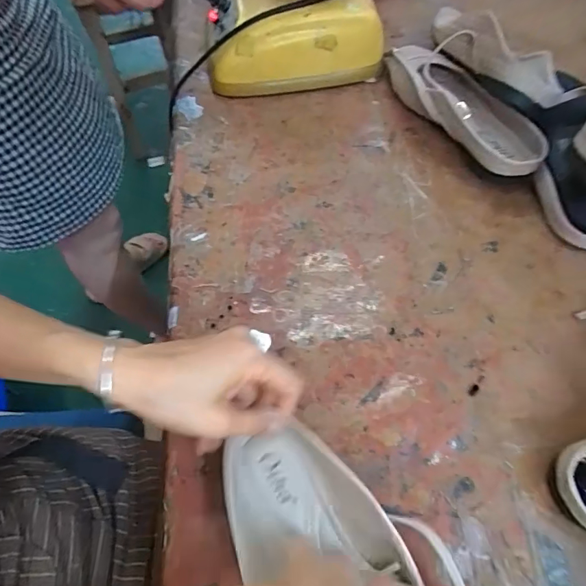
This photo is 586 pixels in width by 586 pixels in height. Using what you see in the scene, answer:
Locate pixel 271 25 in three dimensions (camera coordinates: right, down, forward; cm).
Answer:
(-2.4, -29.6, 49.0)

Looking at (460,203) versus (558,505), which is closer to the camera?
(558,505)

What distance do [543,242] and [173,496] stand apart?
1.295ft

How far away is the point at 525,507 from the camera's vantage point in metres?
0.312

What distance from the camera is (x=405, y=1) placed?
0.652 metres

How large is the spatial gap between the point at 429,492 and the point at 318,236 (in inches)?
9.55

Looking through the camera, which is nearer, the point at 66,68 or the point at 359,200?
the point at 359,200

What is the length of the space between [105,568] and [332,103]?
52.4 centimetres

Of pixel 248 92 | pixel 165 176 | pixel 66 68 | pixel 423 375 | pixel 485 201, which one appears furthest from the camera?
pixel 165 176

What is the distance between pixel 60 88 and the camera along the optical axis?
0.584m

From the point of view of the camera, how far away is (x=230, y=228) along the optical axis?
0.444 meters

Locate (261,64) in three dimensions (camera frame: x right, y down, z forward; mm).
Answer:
(-37, -269, 522)

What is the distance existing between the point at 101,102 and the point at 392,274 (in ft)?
1.857

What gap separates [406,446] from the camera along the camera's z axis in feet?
1.089

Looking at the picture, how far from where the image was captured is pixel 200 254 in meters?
0.429

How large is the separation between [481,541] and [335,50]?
50.4 centimetres

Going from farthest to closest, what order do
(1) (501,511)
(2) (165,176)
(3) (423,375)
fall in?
(2) (165,176), (3) (423,375), (1) (501,511)

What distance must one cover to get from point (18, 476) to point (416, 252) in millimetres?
384

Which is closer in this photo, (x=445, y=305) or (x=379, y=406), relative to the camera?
(x=379, y=406)

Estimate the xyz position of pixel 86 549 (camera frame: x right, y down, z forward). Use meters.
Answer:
(-0.166, 0.206, 0.356)

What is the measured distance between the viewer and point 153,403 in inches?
10.71

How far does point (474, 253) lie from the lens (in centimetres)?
42.2

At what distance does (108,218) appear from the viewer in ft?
2.488
